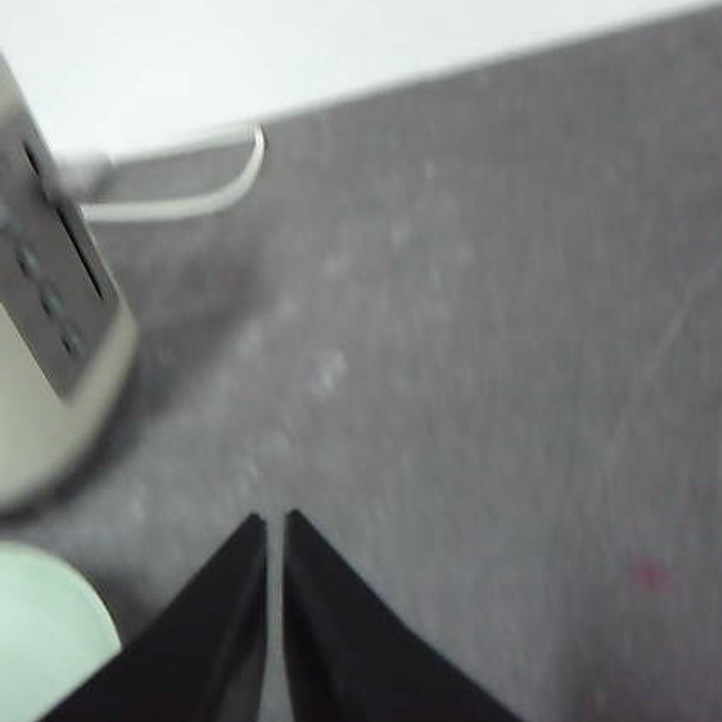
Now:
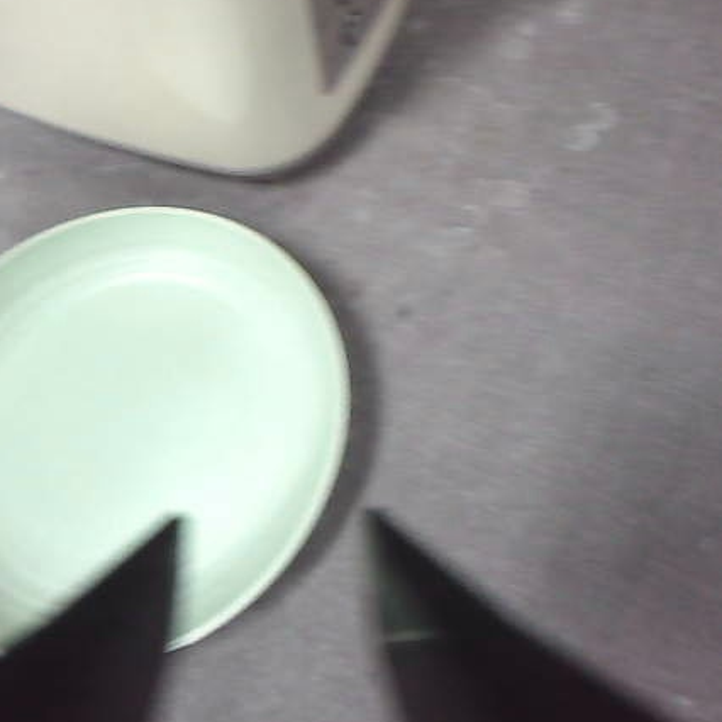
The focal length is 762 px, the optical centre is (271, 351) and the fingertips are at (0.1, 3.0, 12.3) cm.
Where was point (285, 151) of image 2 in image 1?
[39, 464]
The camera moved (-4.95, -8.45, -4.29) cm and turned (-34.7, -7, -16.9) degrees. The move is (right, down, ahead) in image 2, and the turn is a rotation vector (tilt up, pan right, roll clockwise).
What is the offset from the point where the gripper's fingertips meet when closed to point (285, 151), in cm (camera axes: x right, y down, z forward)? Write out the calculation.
In image 1: (39, 464)
Lens distortion: small
With the camera's turn undone = (39, 464) rotated by (34.7, 7, 16.9) degrees = (166, -84)
Parallax in y = -84 - 151 = -235 px
Pixels from centre = -84 - 351 = -435 px
Depth = (focal length * move down - pixels from centre * move ahead) / parallax = (762 * (-8.45) - (-435) * (-4.29)) / (-235) = (-6438.9 - 1866.15) / (-235) = -8305.05 / (-235) = 35.3 cm
Right of the camera = (x - centre x) * depth / focal length = (285 - 271) * 35.3 / 762 = 0.6 cm
Down from the camera = (y - centre y) * depth / focal length = (151 - 351) * 35.3 / 762 = -9.3 cm
From the fingertips = (right, down, depth) - fingertips = (0.6, -9.3, 35.3) - (0.1, 3.0, 12.3) = (0.5, -12.3, 23.0) cm
Between the fingers? no
